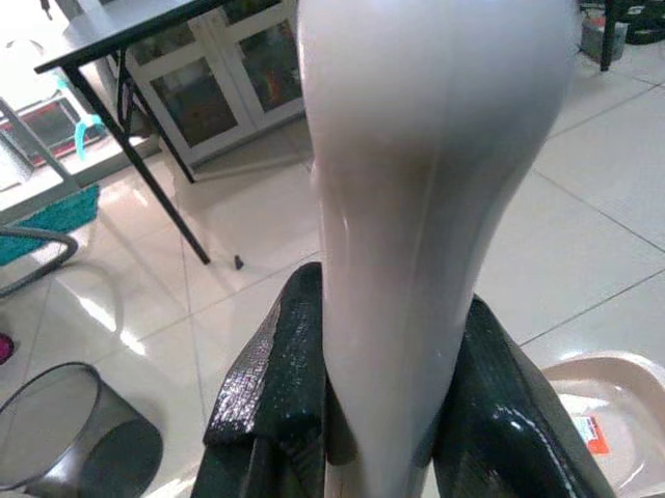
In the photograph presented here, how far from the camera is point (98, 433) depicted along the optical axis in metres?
0.79

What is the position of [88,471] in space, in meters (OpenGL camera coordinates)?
(-0.459, -0.415, -0.788)

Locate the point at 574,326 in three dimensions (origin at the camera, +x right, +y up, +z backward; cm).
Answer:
(48.3, -15.8, -86.1)

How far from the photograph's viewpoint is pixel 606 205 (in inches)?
40.62

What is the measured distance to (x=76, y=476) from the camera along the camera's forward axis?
30.42 inches

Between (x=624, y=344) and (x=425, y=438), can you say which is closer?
(x=425, y=438)

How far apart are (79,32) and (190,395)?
0.97 m

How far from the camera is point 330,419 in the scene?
0.215ft

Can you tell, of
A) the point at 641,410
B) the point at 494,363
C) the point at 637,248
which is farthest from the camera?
the point at 637,248

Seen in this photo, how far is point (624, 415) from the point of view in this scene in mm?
729

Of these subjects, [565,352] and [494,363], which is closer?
[494,363]

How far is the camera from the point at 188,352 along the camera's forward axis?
1.12 meters

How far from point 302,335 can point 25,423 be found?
1.07m

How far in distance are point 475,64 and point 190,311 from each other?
127.2 cm

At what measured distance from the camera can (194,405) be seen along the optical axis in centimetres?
100.4

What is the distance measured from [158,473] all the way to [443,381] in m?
1.05

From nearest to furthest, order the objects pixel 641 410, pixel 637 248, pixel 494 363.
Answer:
pixel 494 363, pixel 641 410, pixel 637 248

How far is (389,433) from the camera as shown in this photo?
0.206ft

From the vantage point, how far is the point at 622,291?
0.88 metres

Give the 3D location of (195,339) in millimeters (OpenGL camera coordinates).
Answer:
(-378, -246, -1147)

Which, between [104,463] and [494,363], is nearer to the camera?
[494,363]

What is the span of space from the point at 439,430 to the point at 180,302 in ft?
4.27

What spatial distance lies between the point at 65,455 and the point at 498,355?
910 mm
